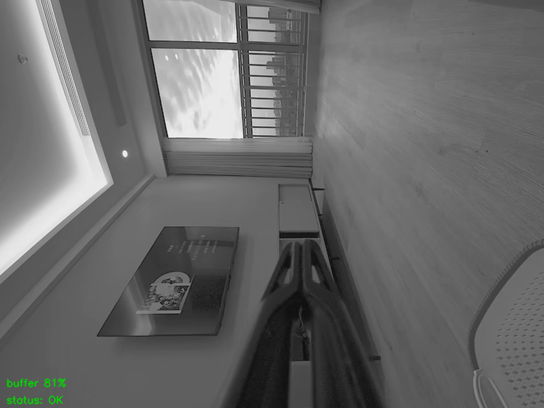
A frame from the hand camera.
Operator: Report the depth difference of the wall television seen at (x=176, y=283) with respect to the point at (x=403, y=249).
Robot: The wall television seen at (x=176, y=283) is 1.07 m farther back.
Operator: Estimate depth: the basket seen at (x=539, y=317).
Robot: That's 0.43 m.
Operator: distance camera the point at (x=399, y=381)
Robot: 1.18 m from the camera.
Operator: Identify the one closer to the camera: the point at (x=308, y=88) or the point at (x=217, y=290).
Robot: The point at (x=217, y=290) is nearer the lens.
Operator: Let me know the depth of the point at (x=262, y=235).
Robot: Around 2.83 m.
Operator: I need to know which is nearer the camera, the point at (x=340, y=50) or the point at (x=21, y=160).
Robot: The point at (x=340, y=50) is nearer the lens.
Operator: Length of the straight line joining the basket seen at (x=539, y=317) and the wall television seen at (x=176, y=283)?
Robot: About 2.15 m.
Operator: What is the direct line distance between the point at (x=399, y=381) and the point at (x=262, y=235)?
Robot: That's roughly 1.83 m.
